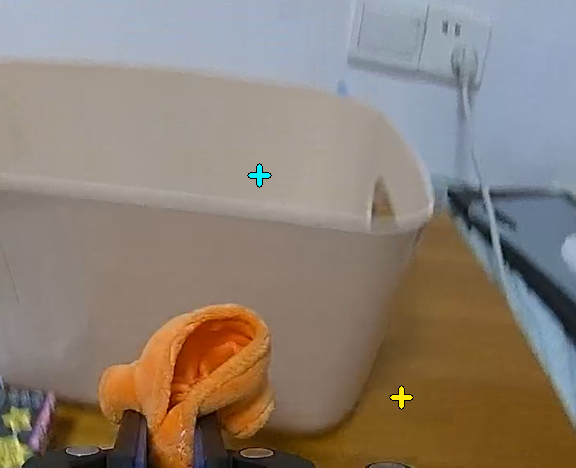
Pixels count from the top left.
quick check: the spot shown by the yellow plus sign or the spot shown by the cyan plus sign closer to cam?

the spot shown by the yellow plus sign

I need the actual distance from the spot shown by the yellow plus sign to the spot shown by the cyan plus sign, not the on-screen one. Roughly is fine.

about 17 cm

